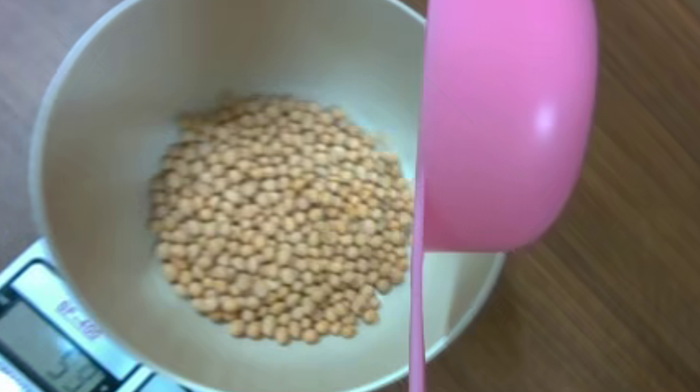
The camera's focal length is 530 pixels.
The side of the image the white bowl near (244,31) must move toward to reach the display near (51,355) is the left.
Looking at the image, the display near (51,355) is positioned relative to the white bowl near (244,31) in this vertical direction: down.
